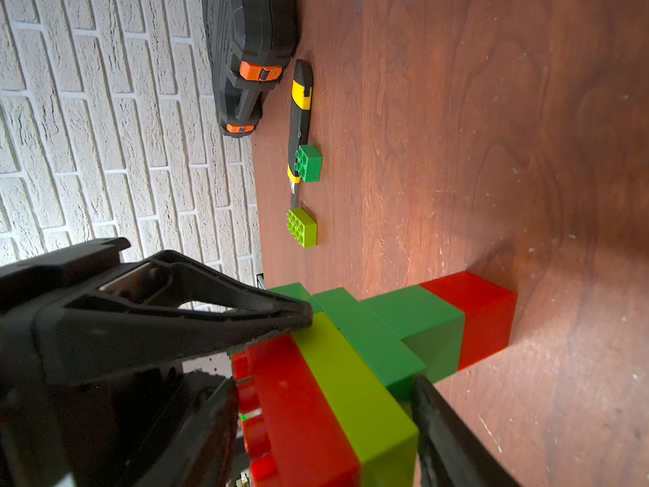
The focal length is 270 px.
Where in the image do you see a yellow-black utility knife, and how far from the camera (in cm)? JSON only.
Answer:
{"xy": [300, 113], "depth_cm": 32.2}

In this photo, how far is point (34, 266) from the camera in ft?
0.350

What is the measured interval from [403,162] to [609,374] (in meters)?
0.147

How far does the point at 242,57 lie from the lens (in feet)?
1.081

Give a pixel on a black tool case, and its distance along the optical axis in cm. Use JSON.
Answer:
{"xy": [250, 55], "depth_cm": 32.7}

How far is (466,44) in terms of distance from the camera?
5.53 inches

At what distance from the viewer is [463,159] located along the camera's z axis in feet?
0.500

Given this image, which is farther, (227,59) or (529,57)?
(227,59)

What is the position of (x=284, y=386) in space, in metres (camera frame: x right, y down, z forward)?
(-0.013, 0.043, 0.089)

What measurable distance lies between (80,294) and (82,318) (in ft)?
0.048

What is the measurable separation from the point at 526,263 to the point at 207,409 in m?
0.145

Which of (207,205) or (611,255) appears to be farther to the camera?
(207,205)

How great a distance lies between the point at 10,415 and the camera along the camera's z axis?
0.100 metres

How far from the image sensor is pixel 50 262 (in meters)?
0.111

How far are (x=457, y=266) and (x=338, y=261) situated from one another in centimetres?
16.4

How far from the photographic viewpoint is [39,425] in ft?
0.326

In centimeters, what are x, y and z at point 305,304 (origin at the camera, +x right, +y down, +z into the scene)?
(-0.8, 2.4, 11.5)

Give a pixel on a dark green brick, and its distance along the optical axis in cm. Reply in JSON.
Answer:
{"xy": [310, 162], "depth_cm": 31.4}

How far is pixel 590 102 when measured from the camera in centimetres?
10.1

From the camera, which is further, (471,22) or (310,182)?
(310,182)

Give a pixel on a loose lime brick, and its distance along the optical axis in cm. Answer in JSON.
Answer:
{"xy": [303, 227], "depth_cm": 36.3}
